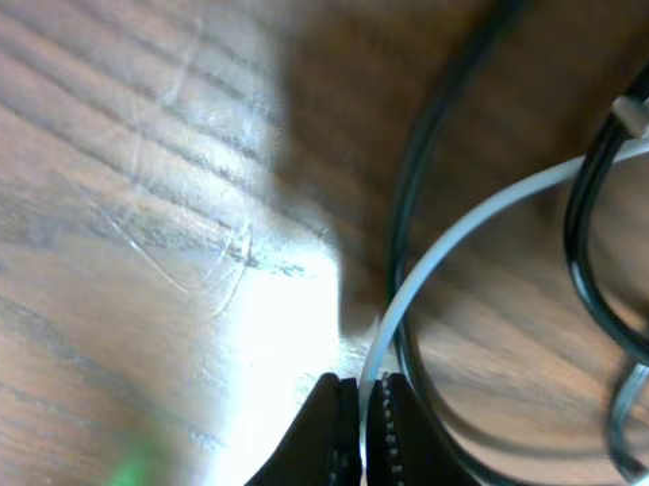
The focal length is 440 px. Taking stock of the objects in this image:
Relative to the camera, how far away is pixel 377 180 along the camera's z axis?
3.35 inches

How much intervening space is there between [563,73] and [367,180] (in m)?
0.039

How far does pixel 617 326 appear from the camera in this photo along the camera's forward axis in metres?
0.090

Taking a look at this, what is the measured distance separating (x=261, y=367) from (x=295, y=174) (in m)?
0.054

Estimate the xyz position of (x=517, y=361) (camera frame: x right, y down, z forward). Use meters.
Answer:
(0.047, 0.029, 0.104)

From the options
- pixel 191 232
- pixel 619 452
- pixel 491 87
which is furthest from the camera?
pixel 619 452

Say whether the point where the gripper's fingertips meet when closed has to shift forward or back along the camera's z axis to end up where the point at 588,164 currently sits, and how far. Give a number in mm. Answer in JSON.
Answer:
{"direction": "back", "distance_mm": 21}

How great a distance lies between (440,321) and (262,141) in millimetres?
56

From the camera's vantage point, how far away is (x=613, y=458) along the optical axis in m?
0.118

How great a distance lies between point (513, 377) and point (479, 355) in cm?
1.2

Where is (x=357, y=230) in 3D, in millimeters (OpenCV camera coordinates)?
(7, -3, 91)

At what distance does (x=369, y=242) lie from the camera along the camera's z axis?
9.2 centimetres

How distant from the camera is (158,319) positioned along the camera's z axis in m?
0.109

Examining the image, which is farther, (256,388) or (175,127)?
(256,388)

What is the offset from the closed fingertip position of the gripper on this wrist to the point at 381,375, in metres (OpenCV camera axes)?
(0.006, -0.001, 0.014)

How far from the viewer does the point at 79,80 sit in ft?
0.271

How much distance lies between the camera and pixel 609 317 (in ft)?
0.293

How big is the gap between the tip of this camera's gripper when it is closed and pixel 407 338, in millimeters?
18

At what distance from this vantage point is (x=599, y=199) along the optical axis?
81 mm

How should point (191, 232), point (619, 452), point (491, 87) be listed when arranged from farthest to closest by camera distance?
point (619, 452)
point (191, 232)
point (491, 87)

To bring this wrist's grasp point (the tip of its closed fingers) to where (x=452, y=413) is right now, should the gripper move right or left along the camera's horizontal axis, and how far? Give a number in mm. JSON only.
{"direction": "right", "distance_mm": 26}

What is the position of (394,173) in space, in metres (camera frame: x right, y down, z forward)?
(0.014, -0.013, 0.084)

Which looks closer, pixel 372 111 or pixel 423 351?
pixel 372 111

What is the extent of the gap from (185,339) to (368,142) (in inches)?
2.63

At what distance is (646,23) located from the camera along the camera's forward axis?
6.6 centimetres

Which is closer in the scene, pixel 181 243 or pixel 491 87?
pixel 491 87

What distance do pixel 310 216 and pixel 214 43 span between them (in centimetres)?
3.6
